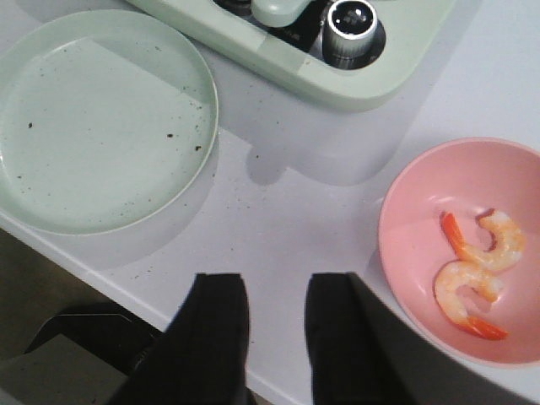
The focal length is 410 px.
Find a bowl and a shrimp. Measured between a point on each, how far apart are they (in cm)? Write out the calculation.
Bowl: at (466, 177), depth ≈ 28.5 cm
Shrimp: at (458, 273), depth ≈ 28.2 cm
Gap in the image plane ≈ 6.5 cm
Depth gap = 28.5 - 28.2 = 0.3 cm
Distance = sqrt(gap in the image plane^2 + depth gap^2) = sqrt(6.5^2 + 0.3^2) = 6.5 cm
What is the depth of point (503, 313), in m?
0.275
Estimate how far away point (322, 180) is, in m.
0.318
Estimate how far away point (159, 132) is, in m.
0.323
